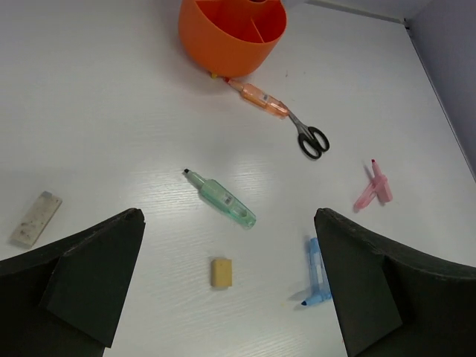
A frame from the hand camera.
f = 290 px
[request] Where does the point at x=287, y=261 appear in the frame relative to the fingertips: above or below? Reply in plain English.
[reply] The point at x=287, y=261 appears below the fingertips in the frame.
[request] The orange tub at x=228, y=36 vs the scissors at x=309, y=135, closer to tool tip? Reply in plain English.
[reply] Between the orange tub at x=228, y=36 and the scissors at x=309, y=135, my fingertips are closest to the orange tub.
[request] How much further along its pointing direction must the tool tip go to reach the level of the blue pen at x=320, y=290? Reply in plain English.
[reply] The forward offset of the blue pen at x=320, y=290 from the gripper's fingertips along the gripper's axis is 56 millimetres.
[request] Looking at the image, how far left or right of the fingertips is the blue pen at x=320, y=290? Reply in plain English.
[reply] To line the gripper up with the blue pen at x=320, y=290, it needs to move 118 millimetres to the right.
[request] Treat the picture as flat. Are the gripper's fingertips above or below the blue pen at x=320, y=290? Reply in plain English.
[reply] In the picture, the gripper's fingertips are above the blue pen at x=320, y=290.
